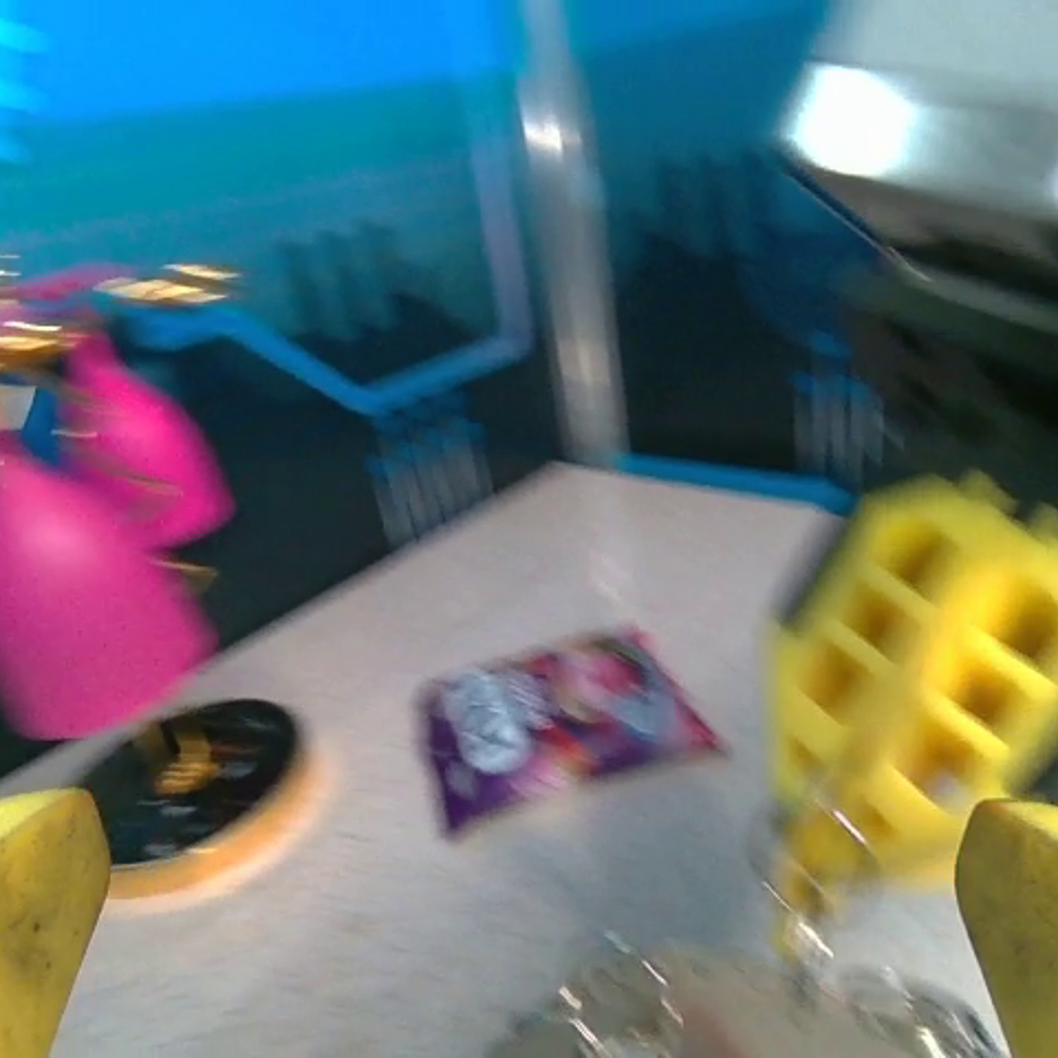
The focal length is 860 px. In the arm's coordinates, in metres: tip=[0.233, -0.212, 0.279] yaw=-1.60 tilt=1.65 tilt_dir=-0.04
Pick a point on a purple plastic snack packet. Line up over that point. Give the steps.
Purple plastic snack packet: pixel (532, 726)
Spot straight below the gripper: below the image
Offset right in the image ~ -0.035 m
Offset up in the image ~ 0.346 m
Image right, in the arm's axes = (cos(yaw), sin(yaw)) = (cos(-1.60), sin(-1.60)) = (-0.029, -1.000)
Image up, in the arm's axes = (-sin(yaw), cos(yaw)) = (1.000, -0.029)
Move = offset right * image right + offset up * image up = -0.035 * (-0.029, -1.000) + 0.346 * (1.000, -0.029) = (0.347, 0.025) m
New position = tip + move = (0.233, -0.212) + (0.347, 0.025) = (0.580, -0.187) m
Length of the move = sqrt(0.347**2 + 0.025**2) = 0.348 m
Lined up already (within 0.02 m)? 0.348 >= 0.02, so no
